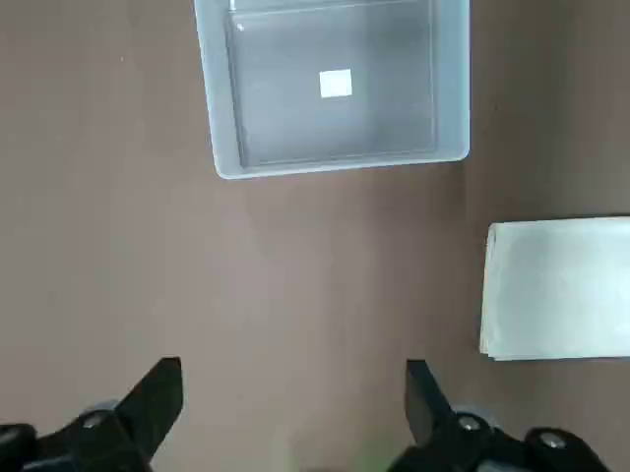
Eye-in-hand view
depth at the box at pixel [335, 88] (centimeters): 55.9
point [387, 65] ↔ the box at pixel [335, 88] distance (centimeters): 8.2
depth at the cloth at pixel [561, 284] (centimeters): 59.5
lens-to-point [232, 114] distance (centimeters): 55.6
point [485, 106] range from camera (centimeters): 56.0
depth of point [48, 97] (centimeters): 56.4
point [387, 65] camera depth (centimeters): 55.2
